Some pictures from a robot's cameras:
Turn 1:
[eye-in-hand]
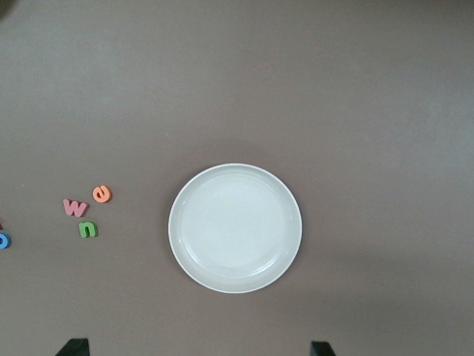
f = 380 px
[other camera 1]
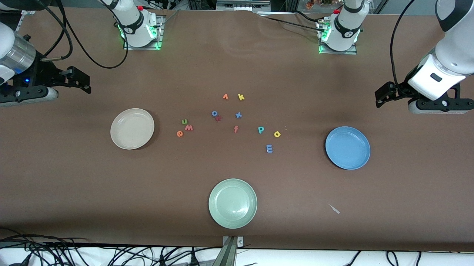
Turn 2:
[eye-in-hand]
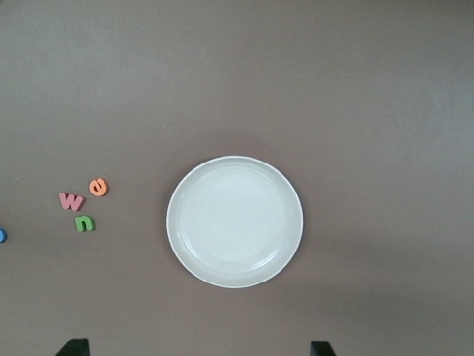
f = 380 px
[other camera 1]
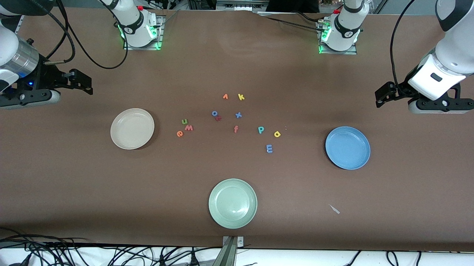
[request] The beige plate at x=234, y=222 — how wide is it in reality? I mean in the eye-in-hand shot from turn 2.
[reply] The real width of the beige plate at x=234, y=222 is roughly 19.9 cm.
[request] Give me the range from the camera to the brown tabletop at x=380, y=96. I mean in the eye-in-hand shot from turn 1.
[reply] Measured from the camera, the brown tabletop at x=380, y=96 is 54.1 cm away.
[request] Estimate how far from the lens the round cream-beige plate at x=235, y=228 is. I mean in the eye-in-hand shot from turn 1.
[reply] Measured from the camera, the round cream-beige plate at x=235, y=228 is 57.5 cm away.
